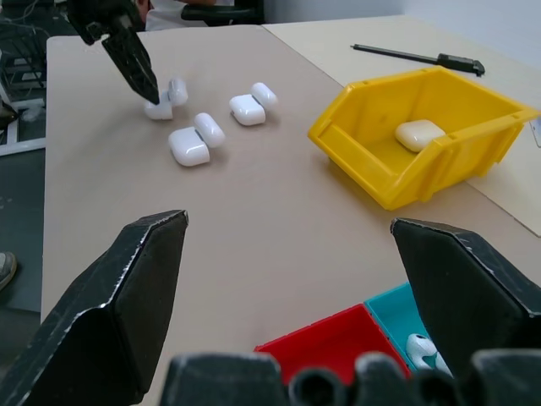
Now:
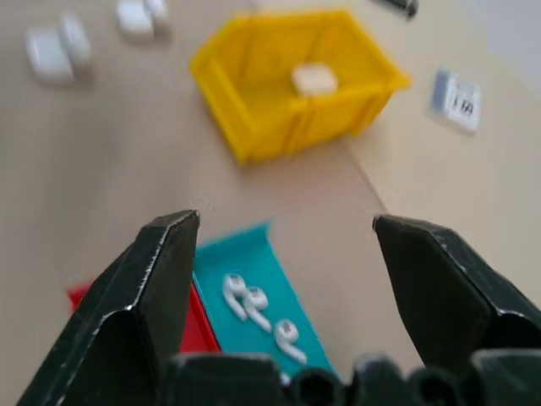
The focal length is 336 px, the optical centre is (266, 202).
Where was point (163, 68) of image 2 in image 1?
[280, 144]
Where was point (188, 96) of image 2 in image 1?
[308, 162]
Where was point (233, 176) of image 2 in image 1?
[372, 226]
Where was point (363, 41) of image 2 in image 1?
[465, 90]
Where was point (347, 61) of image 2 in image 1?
[452, 111]
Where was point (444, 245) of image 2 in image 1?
on the gripper
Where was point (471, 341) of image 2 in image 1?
on the gripper
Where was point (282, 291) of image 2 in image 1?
hidden
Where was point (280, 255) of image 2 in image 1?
hidden
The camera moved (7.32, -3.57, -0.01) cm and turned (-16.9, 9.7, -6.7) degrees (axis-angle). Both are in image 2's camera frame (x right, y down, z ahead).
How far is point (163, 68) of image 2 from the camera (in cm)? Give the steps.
In image 1: (280, 144)
Lens distortion: small
Without the rotation = (280, 144) rotated by (16.9, -9.7, 6.7) degrees = (235, 31)
Disparity in x = 235 - 163 = 72 px
Pixels from centre = 235 - 266 = -31 px
Depth = (focal length · move right - pixels from centre · move ahead) / disparity = (336 · 7.32 - (-31) · (-0.01)) / 72 = (2459.52 - 0.31) / 72 = 2459.21 / 72 = 34.2 cm
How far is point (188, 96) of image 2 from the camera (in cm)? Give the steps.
In image 1: (308, 162)
Lens distortion: small
Without the rotation = (308, 162) rotated by (16.9, -9.7, 6.7) degrees = (263, 58)
Disparity in x = 263 - 188 = 75 px
Pixels from centre = 263 - 266 = -3 px
Depth = (focal length · move right - pixels from centre · move ahead) / disparity = (336 · 7.32 - (-3) · (-0.01)) / 75 = (2459.52 - 0.03) / 75 = 2459.49 / 75 = 32.8 cm
